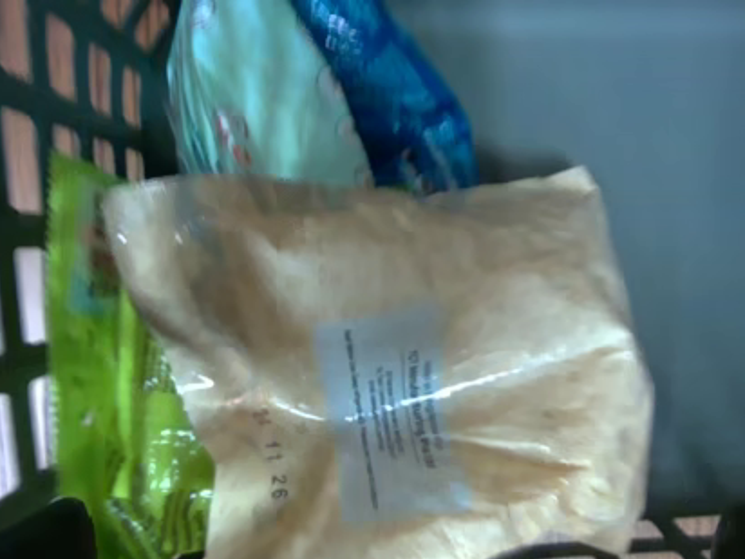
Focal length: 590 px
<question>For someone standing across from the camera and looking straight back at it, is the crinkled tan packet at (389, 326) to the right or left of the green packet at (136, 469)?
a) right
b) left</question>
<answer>b</answer>
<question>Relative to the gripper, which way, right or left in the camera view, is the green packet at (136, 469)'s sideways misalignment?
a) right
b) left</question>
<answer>b</answer>
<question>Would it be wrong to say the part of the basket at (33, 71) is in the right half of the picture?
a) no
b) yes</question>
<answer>b</answer>
